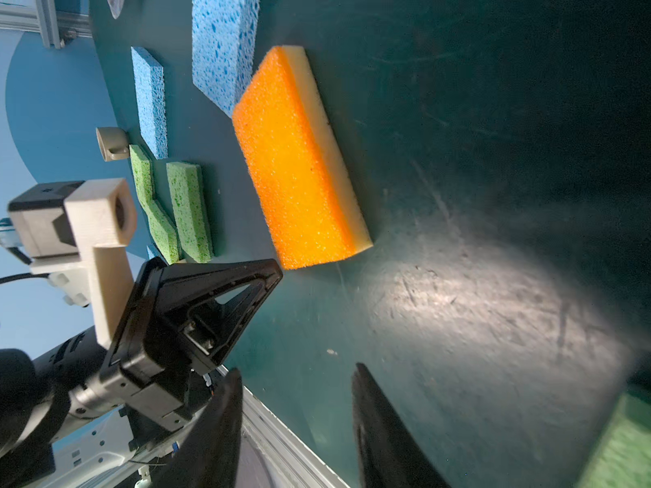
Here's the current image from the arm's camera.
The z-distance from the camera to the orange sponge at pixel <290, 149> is 15.7 cm.
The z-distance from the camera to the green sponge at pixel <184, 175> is 31.6 cm.
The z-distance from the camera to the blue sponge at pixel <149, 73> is 34.1 cm.
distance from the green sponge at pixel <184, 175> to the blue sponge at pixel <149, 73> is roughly 13.6 cm
